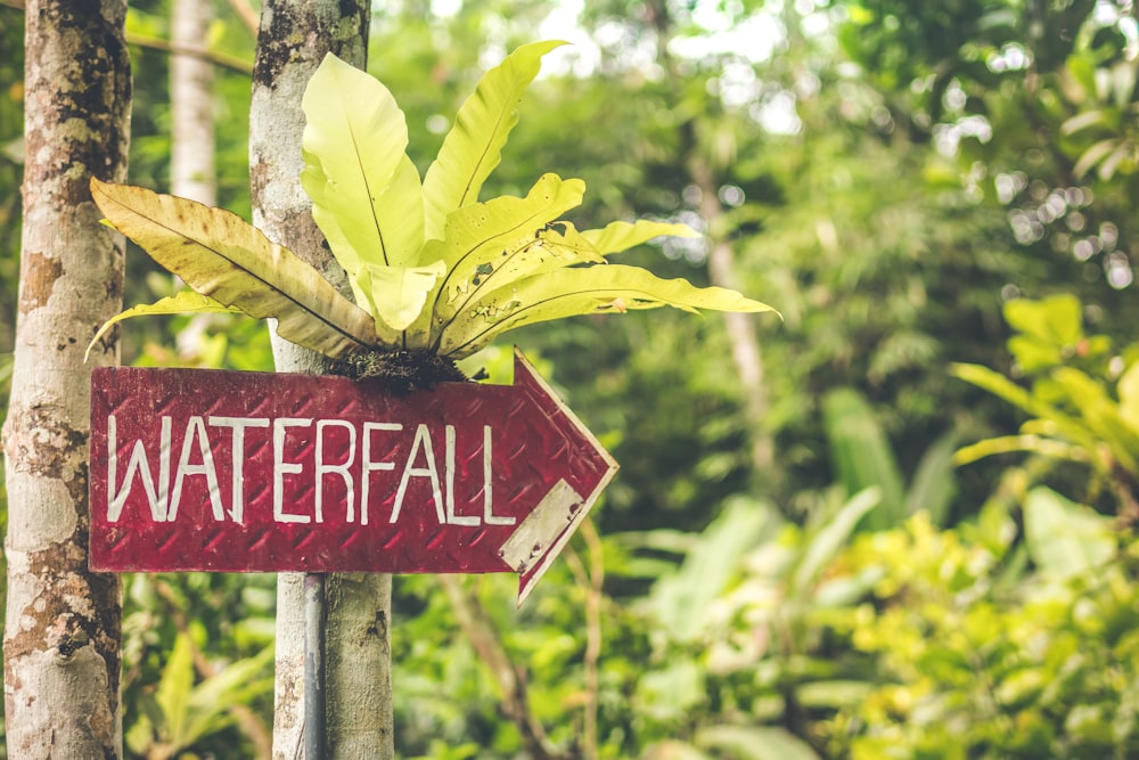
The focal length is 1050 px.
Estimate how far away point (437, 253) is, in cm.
119.7
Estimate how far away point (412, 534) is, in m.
1.220
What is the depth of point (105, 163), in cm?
139.4
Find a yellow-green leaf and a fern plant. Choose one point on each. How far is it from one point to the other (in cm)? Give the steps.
Yellow-green leaf: at (580, 301), depth ≈ 124.2 cm
Fern plant: at (406, 233), depth ≈ 120.5 cm
Difference in the image plane ≈ 21.4 cm
Depth difference = 124.2 − 120.5 = 3.7 cm
Straight-line distance = √(difference in the image plane² + depth difference²) = √(21.4² + 3.7²) = 21.7 cm
